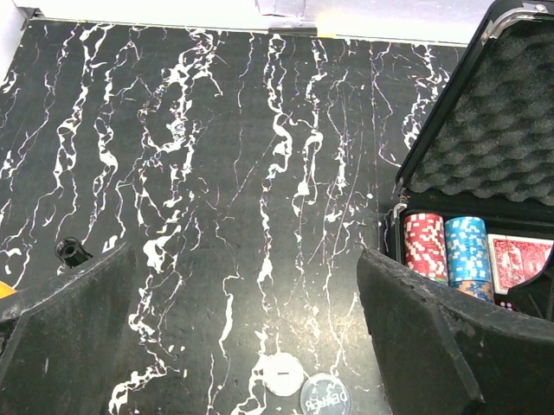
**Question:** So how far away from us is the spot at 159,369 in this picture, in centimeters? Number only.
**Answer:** 36.5

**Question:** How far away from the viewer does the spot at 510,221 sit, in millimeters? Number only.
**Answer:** 411

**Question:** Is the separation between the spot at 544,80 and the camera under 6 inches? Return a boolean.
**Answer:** False

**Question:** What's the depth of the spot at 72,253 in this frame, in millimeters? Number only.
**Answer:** 342

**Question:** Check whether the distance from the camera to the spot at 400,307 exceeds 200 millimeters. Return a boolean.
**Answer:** False

